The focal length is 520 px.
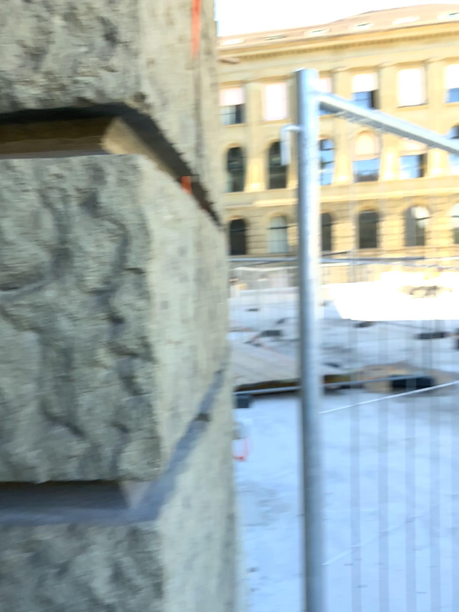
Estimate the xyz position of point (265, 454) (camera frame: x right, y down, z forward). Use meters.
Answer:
(0.33, 1.41, 4.85)

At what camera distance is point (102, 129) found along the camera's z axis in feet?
2.50

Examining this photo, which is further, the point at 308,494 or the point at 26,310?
the point at 308,494

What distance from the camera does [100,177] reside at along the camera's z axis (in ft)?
2.24

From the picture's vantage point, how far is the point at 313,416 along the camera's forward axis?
3.24 feet

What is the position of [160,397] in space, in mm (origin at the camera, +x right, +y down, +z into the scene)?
(-99, 131, 726)

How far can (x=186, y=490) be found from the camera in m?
0.92

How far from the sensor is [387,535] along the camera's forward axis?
3355mm

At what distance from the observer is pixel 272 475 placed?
4363 mm

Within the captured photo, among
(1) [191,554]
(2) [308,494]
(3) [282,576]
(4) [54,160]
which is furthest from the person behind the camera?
(3) [282,576]

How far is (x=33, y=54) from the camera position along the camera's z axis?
690 mm

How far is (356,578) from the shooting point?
291cm

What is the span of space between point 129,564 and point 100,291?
38 cm

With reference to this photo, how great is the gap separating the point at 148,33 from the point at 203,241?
63 centimetres

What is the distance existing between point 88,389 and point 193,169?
688 mm

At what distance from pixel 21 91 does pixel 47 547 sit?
0.63m

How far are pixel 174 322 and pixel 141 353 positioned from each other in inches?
6.3

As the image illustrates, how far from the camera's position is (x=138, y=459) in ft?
2.30

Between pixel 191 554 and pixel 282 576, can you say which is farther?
pixel 282 576

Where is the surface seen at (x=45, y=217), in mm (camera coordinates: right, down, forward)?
(-251, -117, 698)

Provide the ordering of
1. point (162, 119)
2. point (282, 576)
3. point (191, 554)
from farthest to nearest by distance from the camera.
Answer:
point (282, 576) → point (191, 554) → point (162, 119)

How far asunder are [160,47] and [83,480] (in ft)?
2.23

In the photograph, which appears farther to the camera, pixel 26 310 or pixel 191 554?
pixel 191 554
